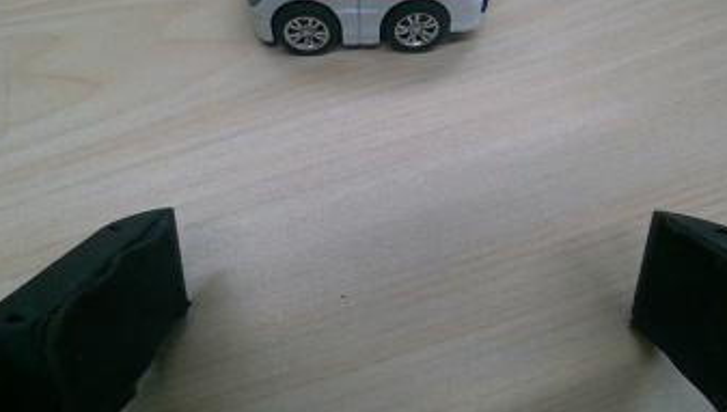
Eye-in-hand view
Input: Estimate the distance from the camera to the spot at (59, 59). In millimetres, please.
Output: 127
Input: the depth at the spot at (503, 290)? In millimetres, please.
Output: 98
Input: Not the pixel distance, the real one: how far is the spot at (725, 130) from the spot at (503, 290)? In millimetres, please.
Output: 73
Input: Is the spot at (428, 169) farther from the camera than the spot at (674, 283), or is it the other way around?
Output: spot at (428, 169)
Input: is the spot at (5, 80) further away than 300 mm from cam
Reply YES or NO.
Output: NO
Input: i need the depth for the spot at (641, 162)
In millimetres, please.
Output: 111
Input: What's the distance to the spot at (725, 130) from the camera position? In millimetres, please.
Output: 115
